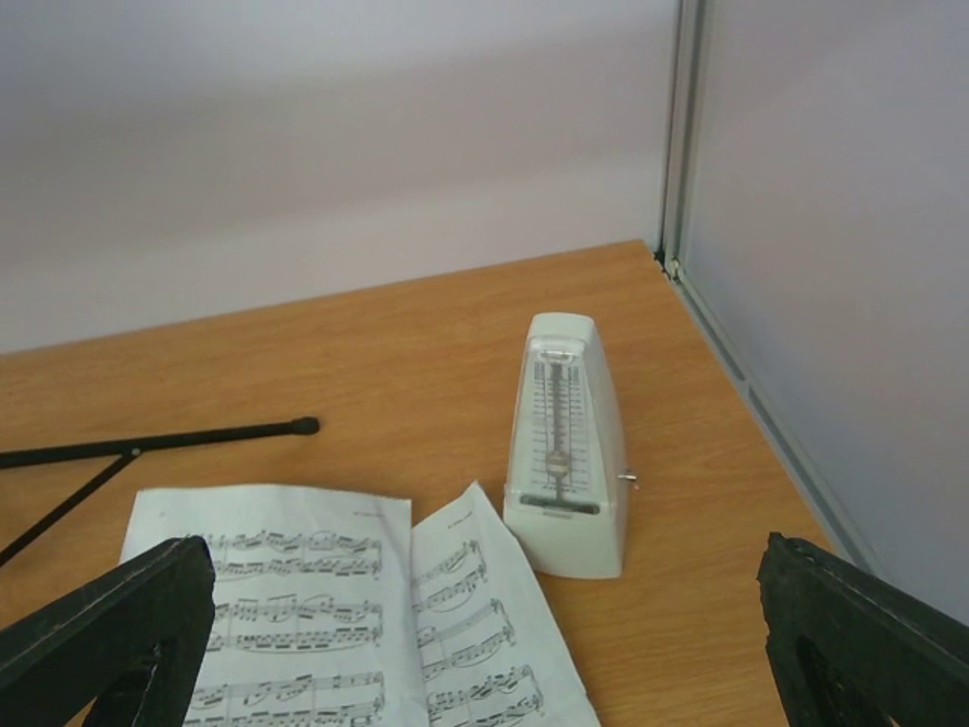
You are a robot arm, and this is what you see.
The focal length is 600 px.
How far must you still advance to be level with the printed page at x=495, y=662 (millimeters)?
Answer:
200 mm.
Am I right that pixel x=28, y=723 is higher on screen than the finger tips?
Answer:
No.
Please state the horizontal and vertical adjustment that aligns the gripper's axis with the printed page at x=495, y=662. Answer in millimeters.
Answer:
8 mm right / 287 mm down.
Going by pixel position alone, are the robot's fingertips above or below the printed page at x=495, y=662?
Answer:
Above.
